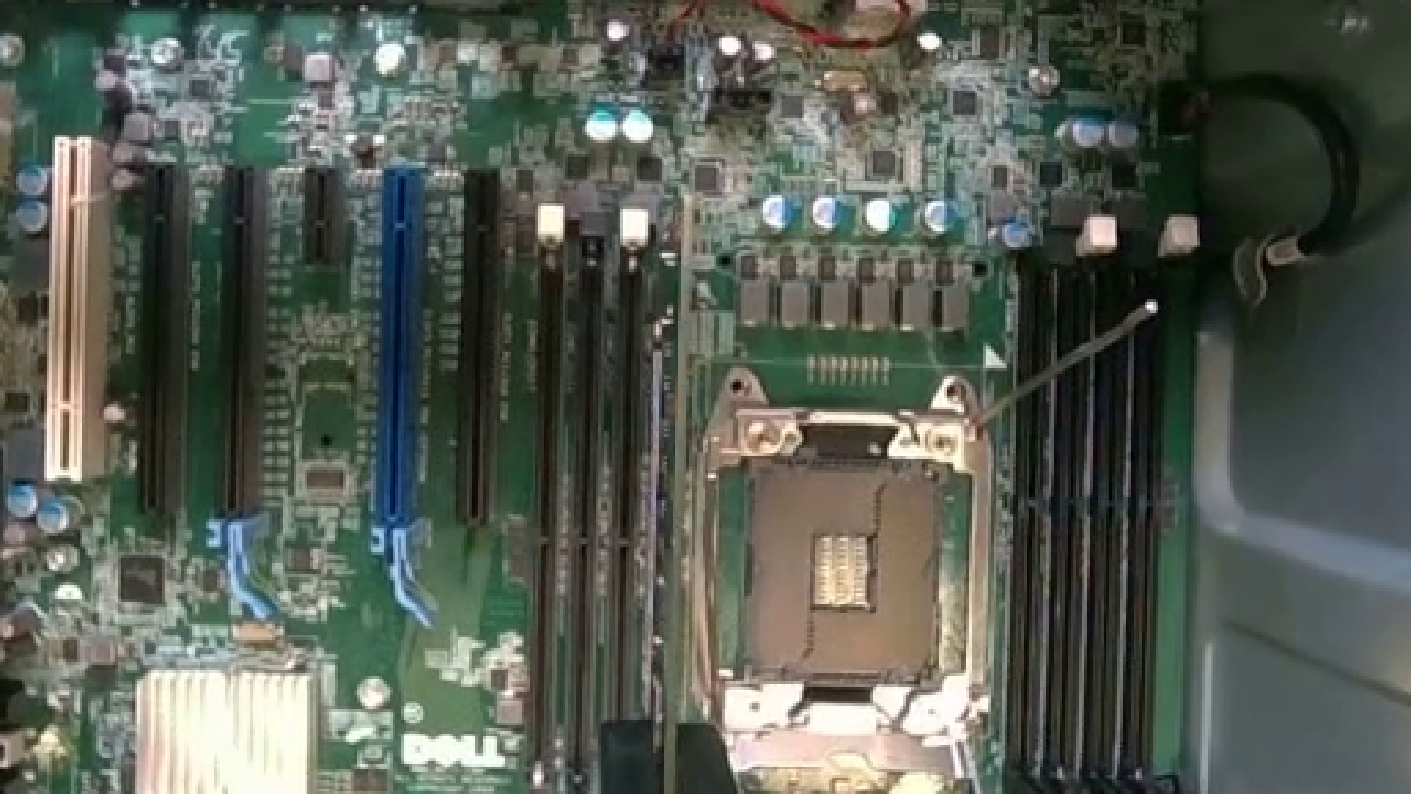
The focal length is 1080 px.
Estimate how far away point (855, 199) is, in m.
0.283
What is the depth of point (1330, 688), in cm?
23.0
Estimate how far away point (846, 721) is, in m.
0.276
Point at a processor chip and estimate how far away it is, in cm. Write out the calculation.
Location: (841, 603)
Endpoints: (840, 683), (844, 468)
Size in pixels = sqrt((844 - 840)^2 + (683 - 468)^2) = 215 px
Real size ≈ 5.6 cm
Distance from the camera = focal length * real size / size in pixels = 1080 * 5.6 / 215 = 28.1 cm
